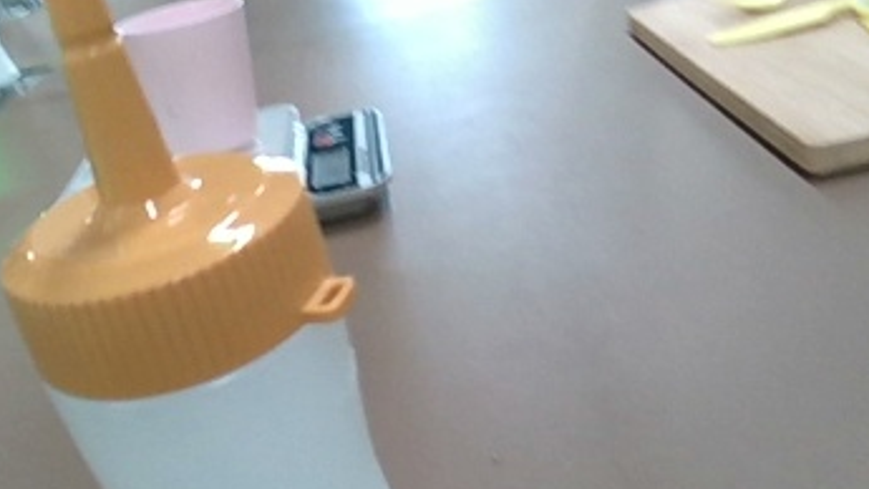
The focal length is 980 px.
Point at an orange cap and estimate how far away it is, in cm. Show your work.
Pixel: (167, 273)
Opposite edges: (63, 62), (218, 373)
Size in pixels = sqrt((218 - 63)^2 + (373 - 62)^2) = 347 px
Real size: about 5.0 cm
Distance from the camera = focal length * real size / size in pixels = 980 * 5.0 / 347 = 14.1 cm
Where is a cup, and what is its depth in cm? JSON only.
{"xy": [190, 44], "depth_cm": 54.4}
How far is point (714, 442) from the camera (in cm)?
31.9
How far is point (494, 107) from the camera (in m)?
0.68
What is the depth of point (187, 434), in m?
0.15
